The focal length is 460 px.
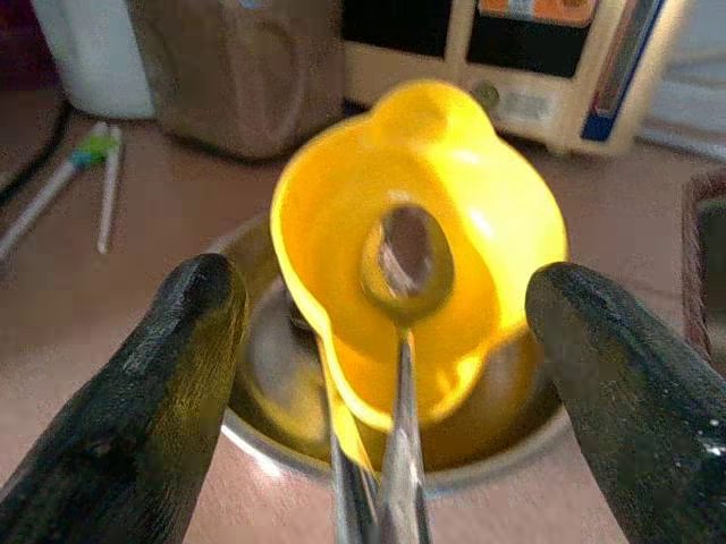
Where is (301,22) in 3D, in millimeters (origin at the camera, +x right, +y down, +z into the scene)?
(-40, -154, 282)

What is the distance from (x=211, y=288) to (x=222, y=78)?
0.238m

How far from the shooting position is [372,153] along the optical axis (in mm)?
204

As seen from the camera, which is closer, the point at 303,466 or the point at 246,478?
the point at 303,466

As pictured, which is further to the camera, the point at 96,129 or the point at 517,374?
the point at 96,129

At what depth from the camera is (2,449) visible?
0.550 feet

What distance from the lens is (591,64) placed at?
28.0cm

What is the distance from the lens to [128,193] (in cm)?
29.8

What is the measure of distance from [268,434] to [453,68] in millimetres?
268

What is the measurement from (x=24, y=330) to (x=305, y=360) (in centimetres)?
13.5

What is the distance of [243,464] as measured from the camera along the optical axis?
0.540ft

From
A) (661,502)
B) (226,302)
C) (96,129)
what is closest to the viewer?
(661,502)

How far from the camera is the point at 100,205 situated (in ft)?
0.939

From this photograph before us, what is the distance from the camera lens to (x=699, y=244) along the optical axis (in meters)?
0.285

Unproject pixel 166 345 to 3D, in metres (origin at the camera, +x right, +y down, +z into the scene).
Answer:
(-0.030, 0.011, 0.068)

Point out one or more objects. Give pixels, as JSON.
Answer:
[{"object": "metal spoon", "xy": [404, 391]}]

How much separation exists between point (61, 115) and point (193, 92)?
154 millimetres

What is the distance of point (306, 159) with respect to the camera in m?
0.184
